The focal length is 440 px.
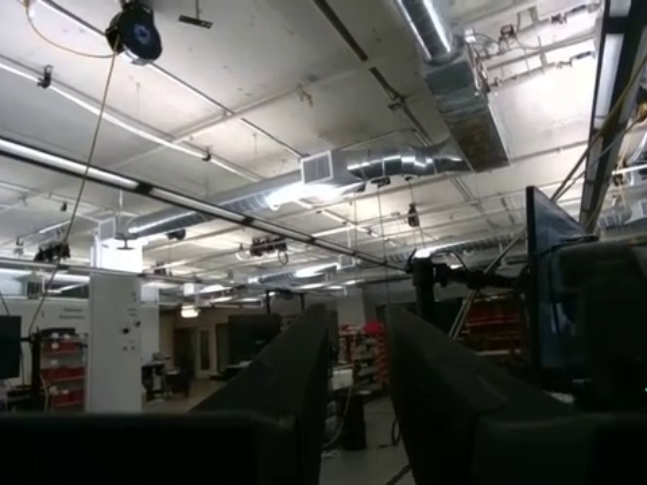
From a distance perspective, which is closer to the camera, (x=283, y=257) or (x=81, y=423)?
(x=81, y=423)

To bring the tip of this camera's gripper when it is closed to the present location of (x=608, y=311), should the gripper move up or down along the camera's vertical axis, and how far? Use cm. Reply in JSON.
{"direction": "down", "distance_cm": 3.3}

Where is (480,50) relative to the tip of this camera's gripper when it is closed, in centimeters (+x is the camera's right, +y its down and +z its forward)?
(81.2, -102.5, 218.0)

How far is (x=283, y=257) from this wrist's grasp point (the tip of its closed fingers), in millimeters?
4608

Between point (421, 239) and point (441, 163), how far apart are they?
6.038 feet

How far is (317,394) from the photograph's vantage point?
66 millimetres

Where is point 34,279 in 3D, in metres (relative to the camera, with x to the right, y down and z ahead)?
(-2.840, 0.364, 4.212)

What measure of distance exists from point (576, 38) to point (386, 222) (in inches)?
98.25

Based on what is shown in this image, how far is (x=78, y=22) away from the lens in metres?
1.984

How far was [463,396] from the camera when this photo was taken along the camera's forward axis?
0.062m

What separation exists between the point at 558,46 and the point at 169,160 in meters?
2.580

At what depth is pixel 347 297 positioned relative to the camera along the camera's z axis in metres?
4.543

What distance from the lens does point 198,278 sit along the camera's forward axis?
14.835 feet

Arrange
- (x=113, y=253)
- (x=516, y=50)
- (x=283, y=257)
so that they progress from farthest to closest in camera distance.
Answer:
1. (x=283, y=257)
2. (x=113, y=253)
3. (x=516, y=50)

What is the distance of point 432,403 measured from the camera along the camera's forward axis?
0.070 m

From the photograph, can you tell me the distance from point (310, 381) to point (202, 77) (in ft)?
8.649

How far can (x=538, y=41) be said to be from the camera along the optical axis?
7.430 ft

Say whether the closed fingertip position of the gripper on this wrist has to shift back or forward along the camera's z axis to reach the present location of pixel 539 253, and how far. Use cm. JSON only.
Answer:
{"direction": "forward", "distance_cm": 78.6}

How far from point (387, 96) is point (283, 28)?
33.46 inches

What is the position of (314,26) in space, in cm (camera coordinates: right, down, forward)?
(-4.4, -107.1, 216.0)

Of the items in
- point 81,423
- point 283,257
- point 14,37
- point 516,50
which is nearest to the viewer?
point 81,423

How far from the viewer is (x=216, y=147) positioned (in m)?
3.101

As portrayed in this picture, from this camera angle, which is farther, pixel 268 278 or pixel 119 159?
pixel 268 278

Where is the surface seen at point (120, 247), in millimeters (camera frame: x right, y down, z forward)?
(-1960, 46, 4177)

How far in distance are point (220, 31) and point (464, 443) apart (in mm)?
2403

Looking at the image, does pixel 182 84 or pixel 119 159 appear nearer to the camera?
pixel 182 84

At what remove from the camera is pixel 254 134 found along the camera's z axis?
118.00 inches
